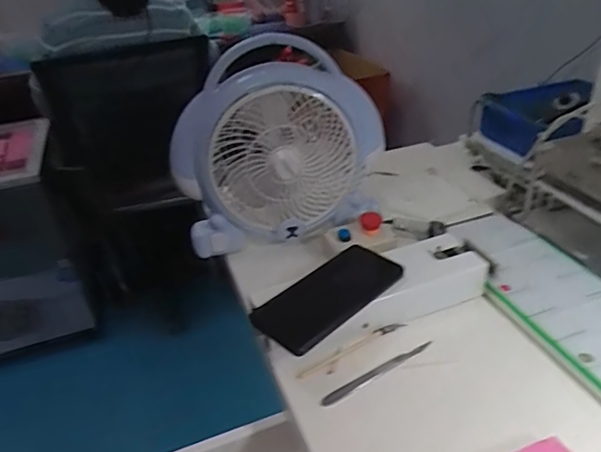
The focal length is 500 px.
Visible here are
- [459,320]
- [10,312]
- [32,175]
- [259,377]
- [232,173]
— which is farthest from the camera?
[259,377]

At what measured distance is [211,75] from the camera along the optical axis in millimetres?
580

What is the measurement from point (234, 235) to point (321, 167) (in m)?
0.146

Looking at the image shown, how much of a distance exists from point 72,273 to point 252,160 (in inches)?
41.98

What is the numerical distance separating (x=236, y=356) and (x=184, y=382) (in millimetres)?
192

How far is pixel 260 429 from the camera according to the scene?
498 mm

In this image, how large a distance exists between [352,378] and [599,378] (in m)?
0.224

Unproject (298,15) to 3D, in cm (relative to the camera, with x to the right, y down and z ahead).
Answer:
(-0.9, -81.8, 193.4)

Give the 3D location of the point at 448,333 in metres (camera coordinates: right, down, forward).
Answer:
(0.155, 0.113, 0.521)

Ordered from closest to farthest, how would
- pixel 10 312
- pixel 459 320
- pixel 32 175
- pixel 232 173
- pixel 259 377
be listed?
pixel 459 320 < pixel 232 173 < pixel 32 175 < pixel 10 312 < pixel 259 377

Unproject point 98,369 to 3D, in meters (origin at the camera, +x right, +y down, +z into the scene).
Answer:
(-0.654, 0.465, 1.609)

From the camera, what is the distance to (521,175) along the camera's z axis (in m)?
0.730

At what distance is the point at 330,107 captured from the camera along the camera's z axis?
0.616 m

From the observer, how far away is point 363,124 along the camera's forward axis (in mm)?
634

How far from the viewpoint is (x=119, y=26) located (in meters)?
1.299

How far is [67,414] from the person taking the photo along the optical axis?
161.0cm

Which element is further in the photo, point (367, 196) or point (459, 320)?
point (367, 196)

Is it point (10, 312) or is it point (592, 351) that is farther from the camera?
point (10, 312)

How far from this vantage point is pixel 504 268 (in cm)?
59.1

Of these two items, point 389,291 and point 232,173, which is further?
point 232,173

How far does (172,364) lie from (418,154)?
1131 millimetres

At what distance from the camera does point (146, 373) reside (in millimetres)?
1623

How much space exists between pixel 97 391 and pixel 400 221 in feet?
4.438
